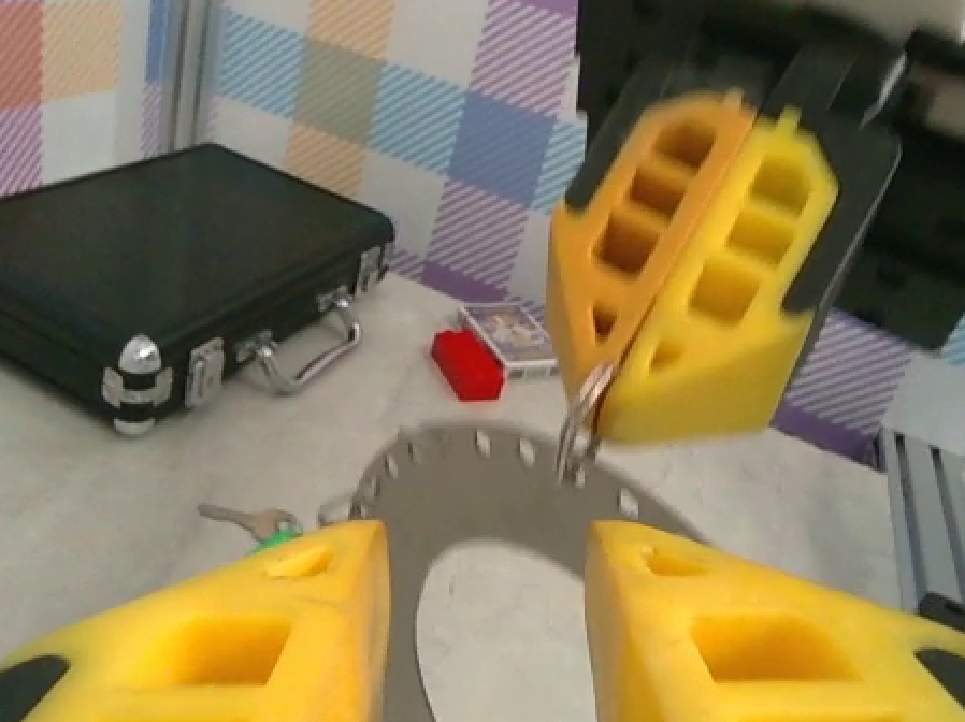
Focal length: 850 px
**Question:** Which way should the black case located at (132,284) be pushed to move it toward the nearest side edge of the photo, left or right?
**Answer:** Left.

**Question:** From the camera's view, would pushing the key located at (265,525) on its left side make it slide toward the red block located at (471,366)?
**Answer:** Yes.

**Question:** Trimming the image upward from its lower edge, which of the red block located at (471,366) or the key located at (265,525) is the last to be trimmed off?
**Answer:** The red block.

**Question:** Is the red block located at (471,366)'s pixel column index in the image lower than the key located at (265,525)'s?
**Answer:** No.

